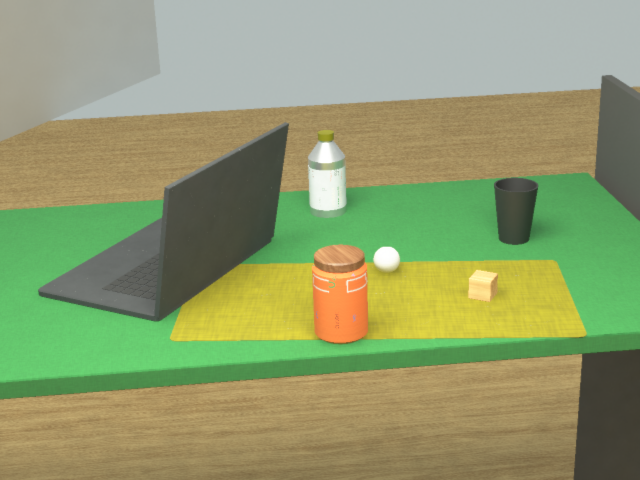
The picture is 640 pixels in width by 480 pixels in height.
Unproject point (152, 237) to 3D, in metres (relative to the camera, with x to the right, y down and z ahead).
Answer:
(-0.298, -0.004, 1.859)

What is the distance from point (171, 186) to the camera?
1.474 m

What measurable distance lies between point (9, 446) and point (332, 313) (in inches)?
68.73

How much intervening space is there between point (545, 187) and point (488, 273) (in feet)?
1.694

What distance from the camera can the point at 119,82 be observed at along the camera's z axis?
6623 millimetres

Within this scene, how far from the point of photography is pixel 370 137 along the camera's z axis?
5.511 metres

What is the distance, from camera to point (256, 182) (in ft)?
5.632

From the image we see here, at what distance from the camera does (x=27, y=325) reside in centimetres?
157.8

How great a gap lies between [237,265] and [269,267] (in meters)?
0.055

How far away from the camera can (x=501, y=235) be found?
1.810 meters

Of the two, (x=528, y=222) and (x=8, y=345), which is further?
(x=528, y=222)

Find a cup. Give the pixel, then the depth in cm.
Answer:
(515, 209), 177.1 cm

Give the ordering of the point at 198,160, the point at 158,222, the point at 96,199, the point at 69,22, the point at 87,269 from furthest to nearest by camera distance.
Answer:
the point at 69,22 → the point at 198,160 → the point at 96,199 → the point at 158,222 → the point at 87,269

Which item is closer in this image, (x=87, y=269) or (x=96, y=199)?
(x=87, y=269)

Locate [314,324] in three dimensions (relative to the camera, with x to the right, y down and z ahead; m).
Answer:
(-0.008, 0.122, 1.505)

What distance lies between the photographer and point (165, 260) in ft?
5.010

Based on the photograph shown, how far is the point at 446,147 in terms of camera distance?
5305 mm

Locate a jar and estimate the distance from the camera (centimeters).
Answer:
[340, 294], 145.1 centimeters

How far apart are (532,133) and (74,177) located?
2.355m
